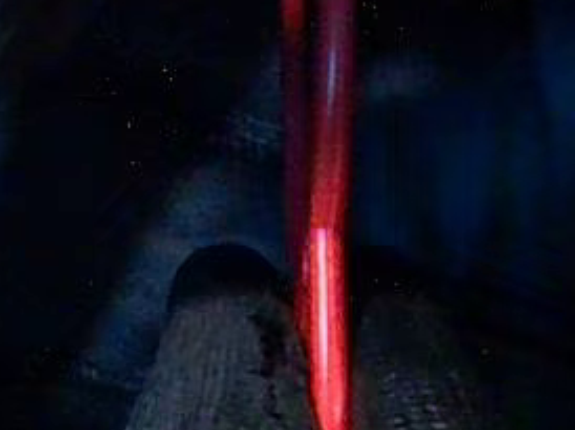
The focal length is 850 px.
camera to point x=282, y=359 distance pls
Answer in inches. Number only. 2.7
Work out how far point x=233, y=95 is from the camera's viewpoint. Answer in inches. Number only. 4.4
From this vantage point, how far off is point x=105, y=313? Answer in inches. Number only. 4.6
